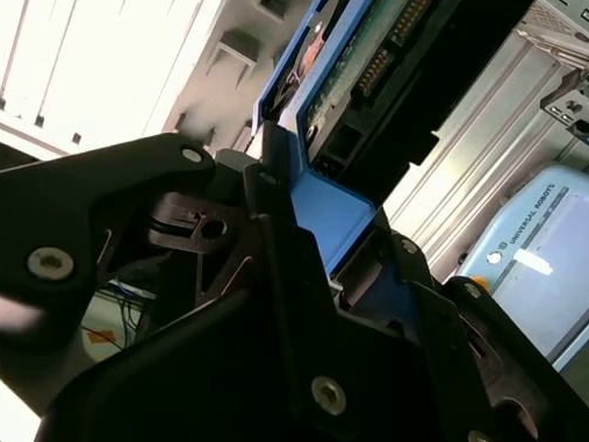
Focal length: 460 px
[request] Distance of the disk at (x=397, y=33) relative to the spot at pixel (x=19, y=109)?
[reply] 47.1 centimeters
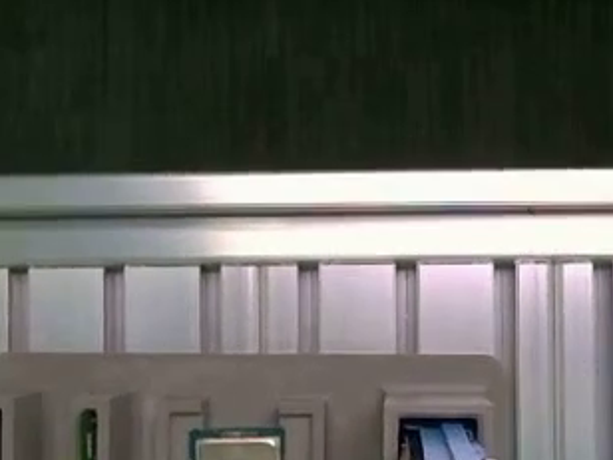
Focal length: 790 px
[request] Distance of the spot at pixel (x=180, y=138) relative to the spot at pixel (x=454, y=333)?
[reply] 90.0 centimeters
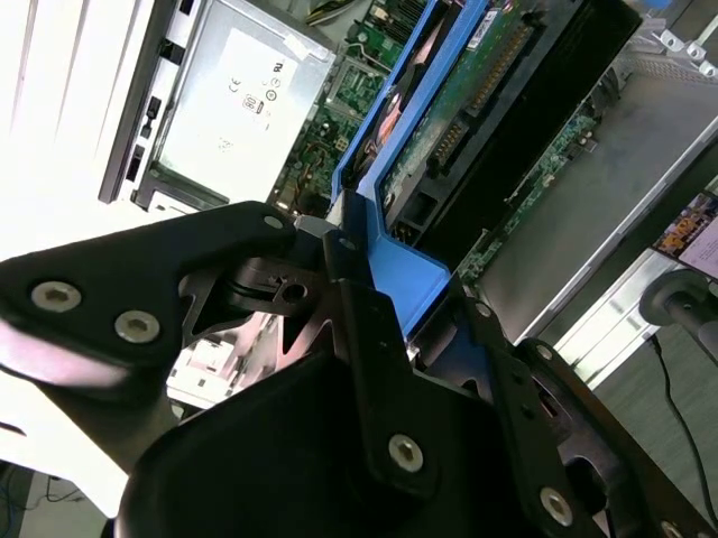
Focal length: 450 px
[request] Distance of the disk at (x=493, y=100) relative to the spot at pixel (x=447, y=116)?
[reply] 1.5 centimeters
